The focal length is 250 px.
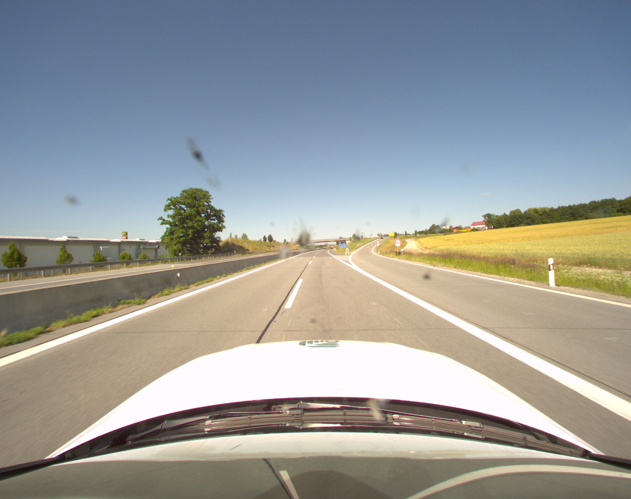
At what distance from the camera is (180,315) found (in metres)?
5.75

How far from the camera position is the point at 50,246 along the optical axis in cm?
5615

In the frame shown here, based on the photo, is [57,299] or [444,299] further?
[444,299]

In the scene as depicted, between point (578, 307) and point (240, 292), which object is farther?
point (240, 292)

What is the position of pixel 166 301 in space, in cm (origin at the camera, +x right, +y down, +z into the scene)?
(-441, 151, 733)

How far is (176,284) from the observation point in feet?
31.5

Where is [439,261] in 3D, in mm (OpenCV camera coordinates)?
(11660, 1078, 23267)

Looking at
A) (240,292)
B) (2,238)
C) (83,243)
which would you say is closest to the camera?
(240,292)

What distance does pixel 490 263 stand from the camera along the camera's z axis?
16222 millimetres

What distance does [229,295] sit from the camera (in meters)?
8.13

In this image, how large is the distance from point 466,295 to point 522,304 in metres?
1.43

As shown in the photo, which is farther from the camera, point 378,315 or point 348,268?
point 348,268

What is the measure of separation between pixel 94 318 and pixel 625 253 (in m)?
33.3

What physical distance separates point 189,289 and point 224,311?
4.24 m

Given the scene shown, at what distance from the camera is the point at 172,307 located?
21.5 feet

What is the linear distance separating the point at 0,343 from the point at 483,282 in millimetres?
13451

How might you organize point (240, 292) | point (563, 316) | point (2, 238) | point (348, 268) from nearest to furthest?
1. point (563, 316)
2. point (240, 292)
3. point (348, 268)
4. point (2, 238)

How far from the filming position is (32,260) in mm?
52593

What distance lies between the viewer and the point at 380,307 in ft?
20.4

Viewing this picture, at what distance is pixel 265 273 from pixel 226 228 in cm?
5295

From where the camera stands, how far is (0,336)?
423 centimetres

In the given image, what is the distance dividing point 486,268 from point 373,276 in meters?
8.50

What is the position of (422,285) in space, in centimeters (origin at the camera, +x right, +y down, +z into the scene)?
(417, 138, 970)
